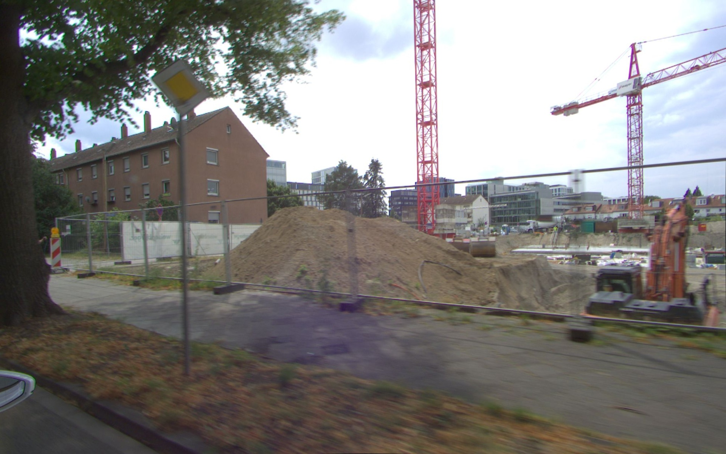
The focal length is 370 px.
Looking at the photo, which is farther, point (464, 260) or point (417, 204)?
point (417, 204)

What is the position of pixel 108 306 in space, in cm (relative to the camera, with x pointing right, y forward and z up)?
(-491, 716, -135)

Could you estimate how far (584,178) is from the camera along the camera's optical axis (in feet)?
14.9

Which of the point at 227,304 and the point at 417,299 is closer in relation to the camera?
the point at 227,304

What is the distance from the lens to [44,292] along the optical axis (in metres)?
5.94

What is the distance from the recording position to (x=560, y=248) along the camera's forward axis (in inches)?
2748

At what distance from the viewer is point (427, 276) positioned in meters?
16.0

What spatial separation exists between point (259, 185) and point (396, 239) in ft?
82.2

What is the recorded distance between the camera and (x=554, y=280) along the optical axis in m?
22.8

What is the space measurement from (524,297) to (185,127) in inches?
715

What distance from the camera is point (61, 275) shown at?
41.5 ft

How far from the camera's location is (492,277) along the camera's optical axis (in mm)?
16899

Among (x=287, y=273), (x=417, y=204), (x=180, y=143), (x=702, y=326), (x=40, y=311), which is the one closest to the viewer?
(x=180, y=143)

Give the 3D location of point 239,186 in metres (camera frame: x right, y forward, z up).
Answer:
(-12.14, 36.32, 4.44)

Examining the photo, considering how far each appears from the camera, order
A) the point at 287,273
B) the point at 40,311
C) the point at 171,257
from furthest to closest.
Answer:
1. the point at 171,257
2. the point at 287,273
3. the point at 40,311

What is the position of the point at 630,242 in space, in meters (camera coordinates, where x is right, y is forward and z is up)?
(42.02, 58.43, -1.34)

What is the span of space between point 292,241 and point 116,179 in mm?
33053

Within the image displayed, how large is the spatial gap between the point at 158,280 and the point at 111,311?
11.3 feet

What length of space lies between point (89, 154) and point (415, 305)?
49.9 metres

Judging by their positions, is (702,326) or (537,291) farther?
(537,291)

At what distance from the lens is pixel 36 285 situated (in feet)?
19.1

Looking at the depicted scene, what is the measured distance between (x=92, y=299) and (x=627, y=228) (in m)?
87.2

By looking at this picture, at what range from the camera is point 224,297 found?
25.7 ft
